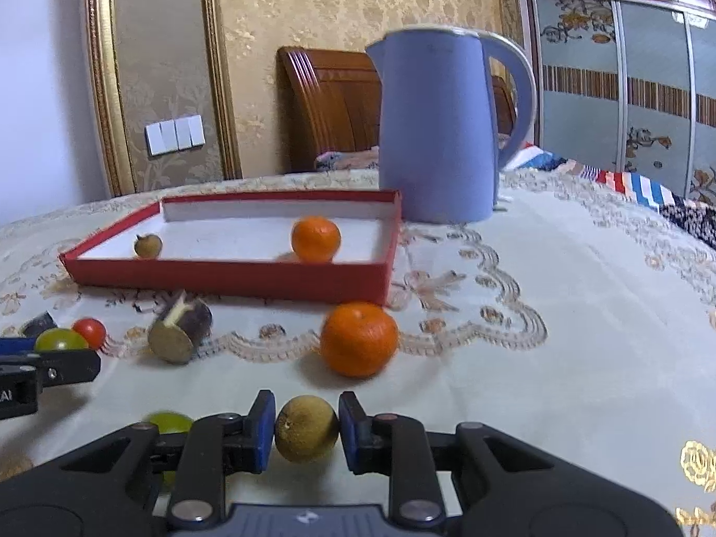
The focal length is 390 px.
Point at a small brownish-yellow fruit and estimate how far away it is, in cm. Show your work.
Location: (307, 428)
Opposite edges: (306, 394), (306, 462)
Size in the image = 462 - 394 = 68 px
True size ≈ 2.3 cm
Depth = focal length · true size / size in the image = 390 · 2.3 / 68 = 13.2 cm
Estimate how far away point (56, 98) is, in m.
0.824
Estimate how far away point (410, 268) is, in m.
0.329
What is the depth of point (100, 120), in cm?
86.2
